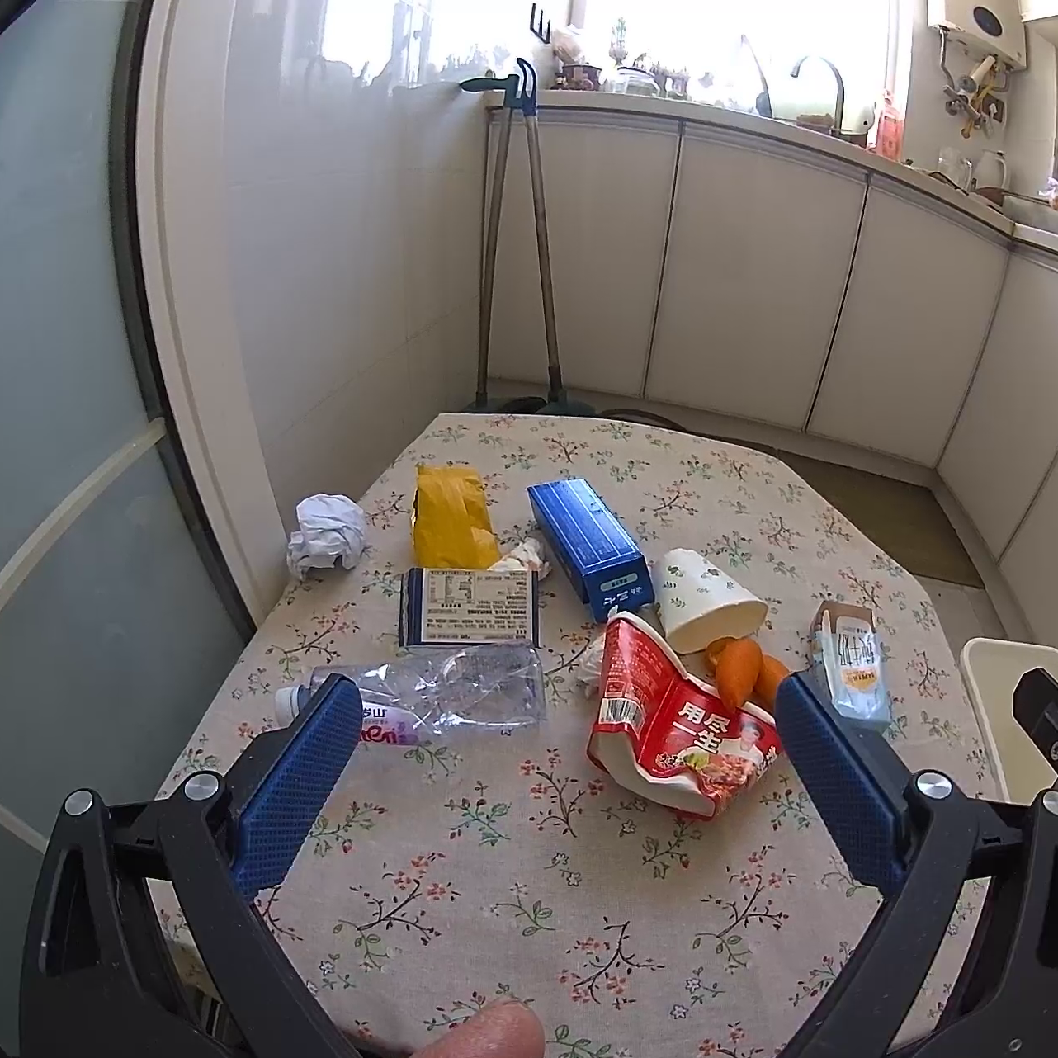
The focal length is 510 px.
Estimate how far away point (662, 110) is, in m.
0.724
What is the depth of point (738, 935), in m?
0.215
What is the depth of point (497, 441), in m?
0.590
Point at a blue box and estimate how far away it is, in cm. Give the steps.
Pixel: (605, 568)
Endpoints: (560, 561), (623, 526)
Size in pixels = √((623 - 560)² + (561 - 526)²) = 72 px
Physical size ≈ 6.0 cm
Distance from the camera = focal length · physical size / size in pixels = 510 · 6.0 / 72 = 42.5 cm
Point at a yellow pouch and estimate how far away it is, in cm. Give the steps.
Pixel: (454, 531)
Endpoints: (414, 517), (489, 518)
Size in pixels = √((489 - 414)² + (518 - 517)²) = 75 px
Physical size ≈ 6.5 cm
Distance from the camera = focal length · physical size / size in pixels = 510 · 6.5 / 75 = 44.2 cm
